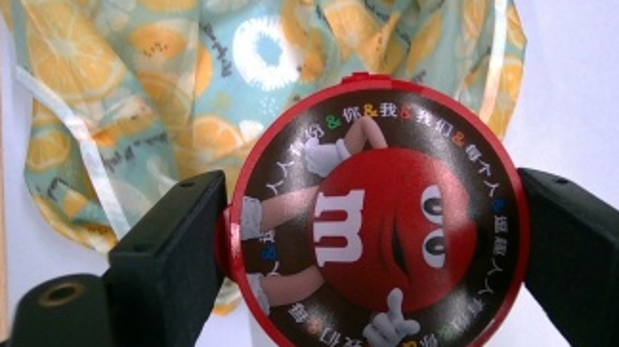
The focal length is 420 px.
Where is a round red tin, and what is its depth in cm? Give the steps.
Location: (375, 244)
Edge pixels: (244, 164), (512, 298)
Span in the image = √((512 − 244)² + (298 − 164)²) = 300 px
Real span ≈ 6.3 cm
Distance = focal length × real span ÷ span in the image = 420 × 6.3 ÷ 300 = 8.8 cm
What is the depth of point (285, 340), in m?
0.085
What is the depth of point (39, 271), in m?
0.214
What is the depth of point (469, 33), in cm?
23.0
